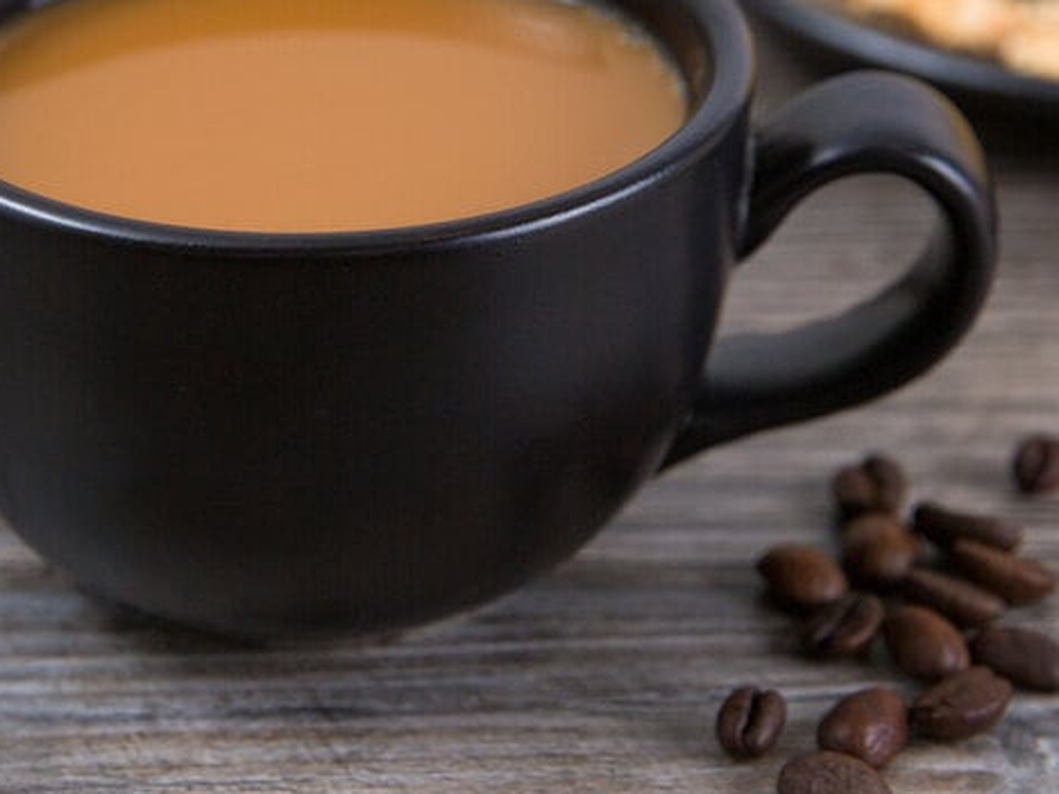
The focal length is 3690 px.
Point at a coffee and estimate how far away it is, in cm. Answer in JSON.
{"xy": [309, 91], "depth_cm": 39.8}
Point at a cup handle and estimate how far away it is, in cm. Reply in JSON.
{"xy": [885, 316], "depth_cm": 39.8}
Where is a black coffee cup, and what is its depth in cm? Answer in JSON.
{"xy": [375, 334], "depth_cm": 35.6}
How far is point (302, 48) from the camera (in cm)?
40.6
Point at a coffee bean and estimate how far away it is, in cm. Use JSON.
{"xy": [837, 790], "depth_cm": 37.3}
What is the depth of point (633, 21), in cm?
40.9
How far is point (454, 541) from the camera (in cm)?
37.4
